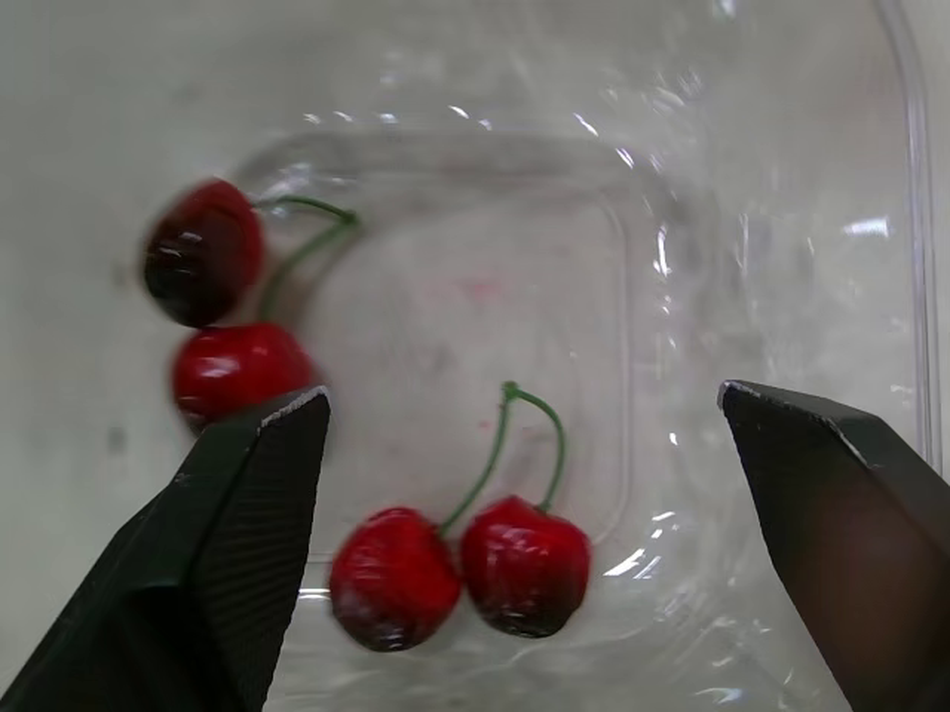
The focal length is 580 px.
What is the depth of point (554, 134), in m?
0.163
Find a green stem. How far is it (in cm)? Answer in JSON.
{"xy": [509, 389], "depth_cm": 15.9}
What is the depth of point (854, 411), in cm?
7.7
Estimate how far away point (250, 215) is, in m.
0.146
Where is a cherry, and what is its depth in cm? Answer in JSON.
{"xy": [394, 585], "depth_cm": 13.4}
